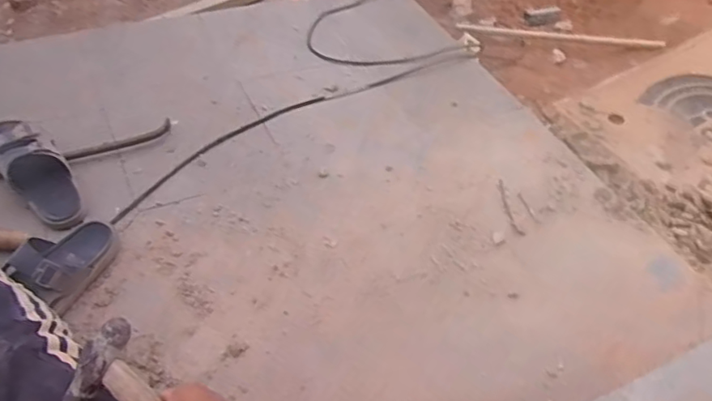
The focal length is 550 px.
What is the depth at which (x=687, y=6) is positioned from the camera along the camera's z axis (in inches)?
71.91

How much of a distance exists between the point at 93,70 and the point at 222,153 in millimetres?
379

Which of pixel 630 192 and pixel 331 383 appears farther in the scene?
pixel 630 192

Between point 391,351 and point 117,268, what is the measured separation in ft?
1.52

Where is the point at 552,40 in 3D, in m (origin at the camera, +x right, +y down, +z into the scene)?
(0.604, -0.498, 1.777)

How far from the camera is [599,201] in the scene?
1.15 metres

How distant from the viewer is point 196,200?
100.0 centimetres

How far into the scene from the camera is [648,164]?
1337 millimetres

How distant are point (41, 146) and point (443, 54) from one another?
97.1 centimetres

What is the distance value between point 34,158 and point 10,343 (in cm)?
46.9

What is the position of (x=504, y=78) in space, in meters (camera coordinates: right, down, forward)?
(0.402, -0.336, 1.555)

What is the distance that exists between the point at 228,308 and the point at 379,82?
68.2 centimetres

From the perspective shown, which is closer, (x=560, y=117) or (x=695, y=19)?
(x=560, y=117)

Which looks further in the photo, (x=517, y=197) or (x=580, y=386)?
(x=517, y=197)

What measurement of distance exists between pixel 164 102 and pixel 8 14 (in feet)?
2.72

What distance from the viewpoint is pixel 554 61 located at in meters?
1.67

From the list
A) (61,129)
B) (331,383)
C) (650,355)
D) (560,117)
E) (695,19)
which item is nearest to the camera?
(331,383)

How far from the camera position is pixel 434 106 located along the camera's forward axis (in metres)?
1.28

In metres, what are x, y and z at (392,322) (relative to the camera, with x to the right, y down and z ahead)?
(0.056, 0.197, 0.900)

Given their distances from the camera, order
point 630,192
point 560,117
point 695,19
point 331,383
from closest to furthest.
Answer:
point 331,383
point 630,192
point 560,117
point 695,19

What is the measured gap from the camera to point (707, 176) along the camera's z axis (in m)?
1.33

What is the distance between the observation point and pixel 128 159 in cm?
102.4

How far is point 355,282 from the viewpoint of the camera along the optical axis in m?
0.94
